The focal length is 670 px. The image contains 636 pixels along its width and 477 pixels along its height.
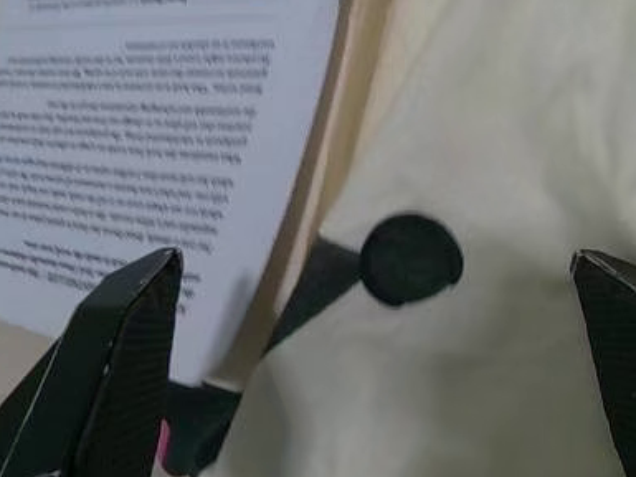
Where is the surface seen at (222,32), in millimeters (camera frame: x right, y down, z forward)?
(-25, -54, 170)

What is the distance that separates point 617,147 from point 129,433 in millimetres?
89

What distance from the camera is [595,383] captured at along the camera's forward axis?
11.1 cm

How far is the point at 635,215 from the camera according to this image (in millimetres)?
111

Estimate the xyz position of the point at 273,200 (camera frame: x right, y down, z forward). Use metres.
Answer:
(-0.010, -0.009, 0.152)

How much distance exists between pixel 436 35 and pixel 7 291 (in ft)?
0.445

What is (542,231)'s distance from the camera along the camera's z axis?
118mm

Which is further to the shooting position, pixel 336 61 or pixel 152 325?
pixel 336 61

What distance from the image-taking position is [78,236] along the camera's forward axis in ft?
0.589

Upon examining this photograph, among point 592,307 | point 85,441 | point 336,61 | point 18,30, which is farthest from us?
point 18,30

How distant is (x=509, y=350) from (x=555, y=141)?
0.126ft

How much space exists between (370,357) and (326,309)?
0.014m

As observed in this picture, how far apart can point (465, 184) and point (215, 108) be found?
0.070 m

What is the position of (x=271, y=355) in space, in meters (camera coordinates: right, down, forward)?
(-0.009, 0.024, 0.139)

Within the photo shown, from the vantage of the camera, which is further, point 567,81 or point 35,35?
point 35,35

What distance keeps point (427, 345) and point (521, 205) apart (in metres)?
0.031

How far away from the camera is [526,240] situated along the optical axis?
0.391 ft

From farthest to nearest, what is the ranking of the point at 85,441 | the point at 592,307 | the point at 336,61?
1. the point at 336,61
2. the point at 592,307
3. the point at 85,441

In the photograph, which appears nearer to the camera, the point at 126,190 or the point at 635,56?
the point at 635,56

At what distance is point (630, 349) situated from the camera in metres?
0.094

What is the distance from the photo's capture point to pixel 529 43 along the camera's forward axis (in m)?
0.124

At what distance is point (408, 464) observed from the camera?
0.121 m

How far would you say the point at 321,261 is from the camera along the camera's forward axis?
14.1 cm
